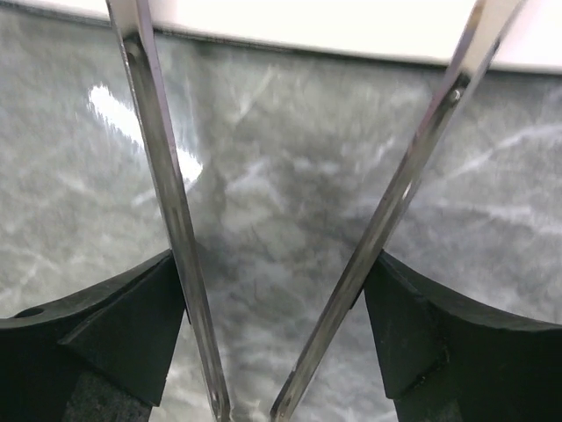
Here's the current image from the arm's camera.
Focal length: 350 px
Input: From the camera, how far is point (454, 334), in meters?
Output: I'd estimate 0.066 m.
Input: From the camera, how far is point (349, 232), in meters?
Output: I'd estimate 0.149 m.
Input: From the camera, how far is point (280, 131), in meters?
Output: I'd estimate 0.137 m.
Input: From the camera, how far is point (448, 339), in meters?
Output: I'd estimate 0.069 m.
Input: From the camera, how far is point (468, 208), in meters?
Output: I'd estimate 0.145 m.
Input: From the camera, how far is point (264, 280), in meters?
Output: I'd estimate 0.156 m.
